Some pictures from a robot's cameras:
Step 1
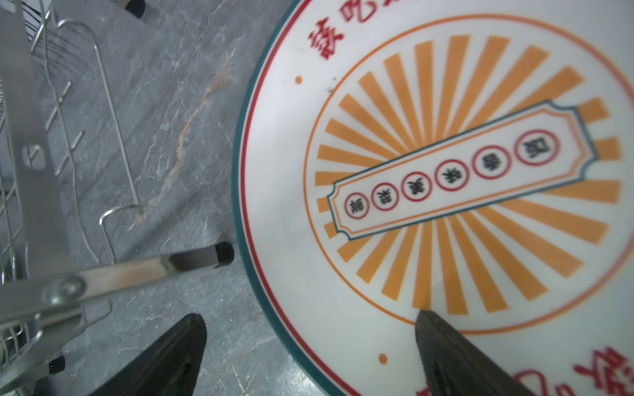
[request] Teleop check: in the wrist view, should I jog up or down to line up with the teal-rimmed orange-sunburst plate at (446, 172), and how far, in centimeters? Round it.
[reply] Up by 5 centimeters
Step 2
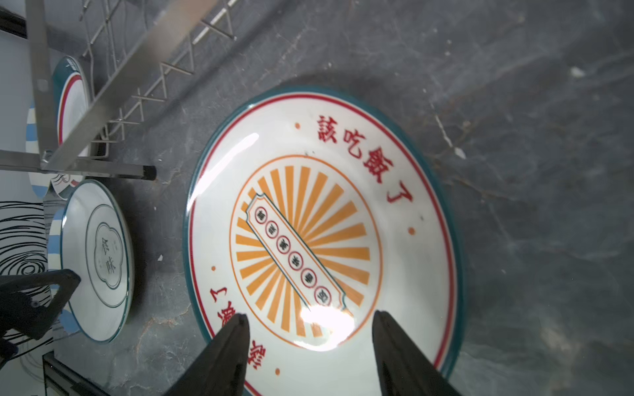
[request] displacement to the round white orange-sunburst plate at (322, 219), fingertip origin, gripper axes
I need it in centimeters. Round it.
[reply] Right by 1 centimeter, up by 1 centimeter, forward by 6 centimeters
